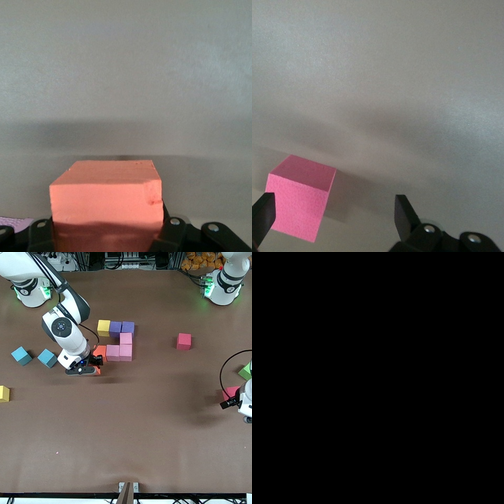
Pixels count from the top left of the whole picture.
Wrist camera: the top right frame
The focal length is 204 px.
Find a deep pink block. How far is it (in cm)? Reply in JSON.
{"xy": [300, 202], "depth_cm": 19.7}
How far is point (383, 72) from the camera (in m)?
0.223
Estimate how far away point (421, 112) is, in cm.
22.8
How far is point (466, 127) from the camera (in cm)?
22.7
